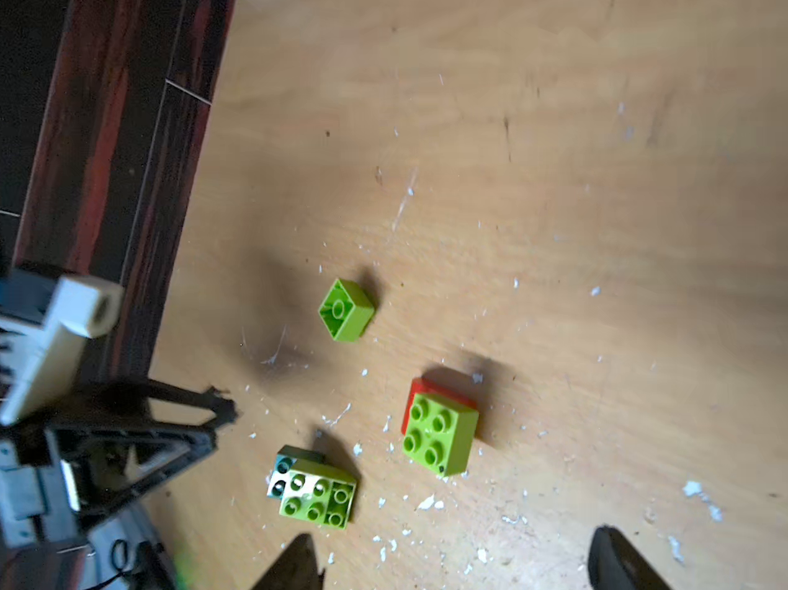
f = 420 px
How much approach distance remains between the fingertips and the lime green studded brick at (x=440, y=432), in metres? Something like 0.100 meters.
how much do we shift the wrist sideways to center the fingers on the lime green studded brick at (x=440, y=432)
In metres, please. 0.004 meters to the left.
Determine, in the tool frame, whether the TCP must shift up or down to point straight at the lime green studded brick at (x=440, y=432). Shift down.
